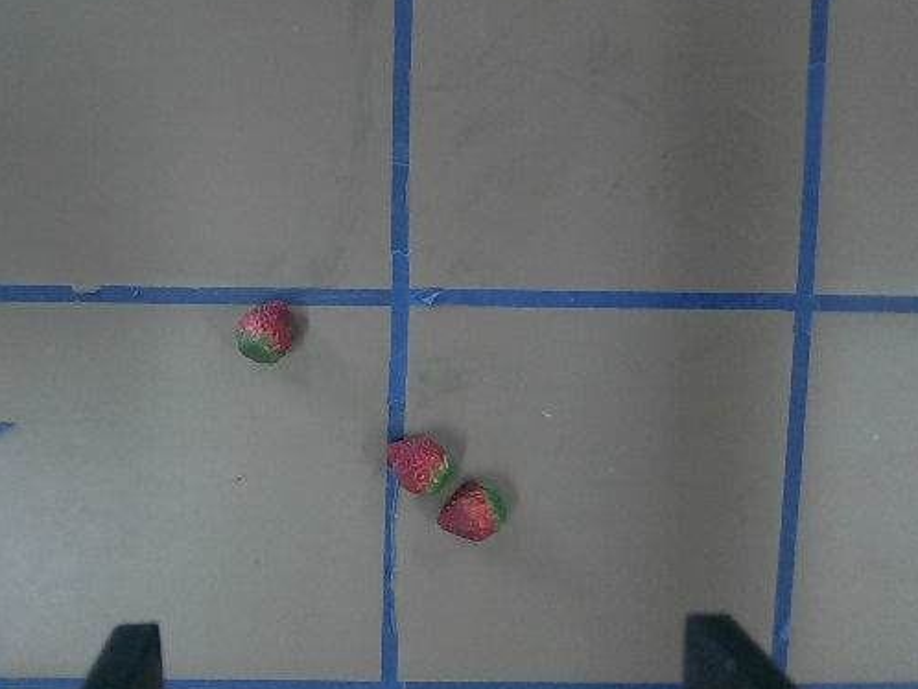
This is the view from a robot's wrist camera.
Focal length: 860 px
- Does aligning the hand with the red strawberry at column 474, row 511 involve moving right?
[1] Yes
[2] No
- 1
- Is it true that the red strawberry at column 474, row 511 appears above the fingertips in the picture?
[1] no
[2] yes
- 2
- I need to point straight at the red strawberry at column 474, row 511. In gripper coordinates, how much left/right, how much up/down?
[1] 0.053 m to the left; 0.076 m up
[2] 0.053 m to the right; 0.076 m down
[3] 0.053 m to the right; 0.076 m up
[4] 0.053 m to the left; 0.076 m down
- 2
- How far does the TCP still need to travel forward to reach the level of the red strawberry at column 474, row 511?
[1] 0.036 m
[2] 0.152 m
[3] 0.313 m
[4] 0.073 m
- 3
